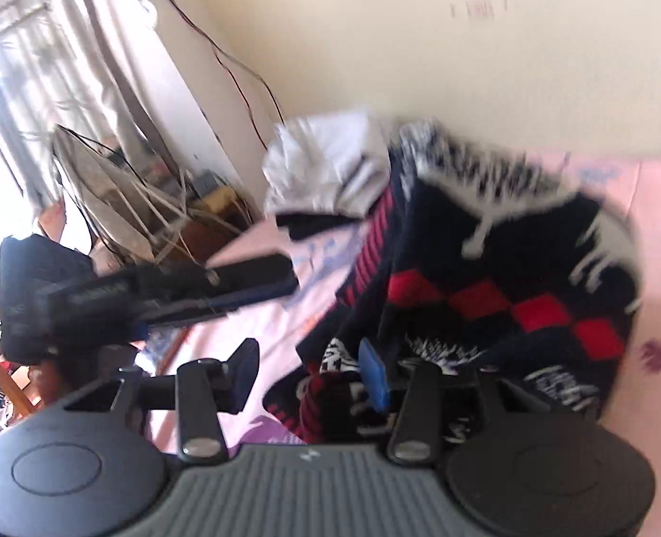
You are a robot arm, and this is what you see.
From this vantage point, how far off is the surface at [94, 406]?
It's about 6.6 cm away.

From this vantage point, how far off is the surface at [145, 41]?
It's about 65.6 cm away.

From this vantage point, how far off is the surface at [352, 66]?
It's about 55.1 cm away.

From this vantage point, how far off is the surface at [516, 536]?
It's about 3.4 cm away.

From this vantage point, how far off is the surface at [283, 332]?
It's about 36.4 cm away.

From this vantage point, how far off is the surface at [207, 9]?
It's about 64.4 cm away.

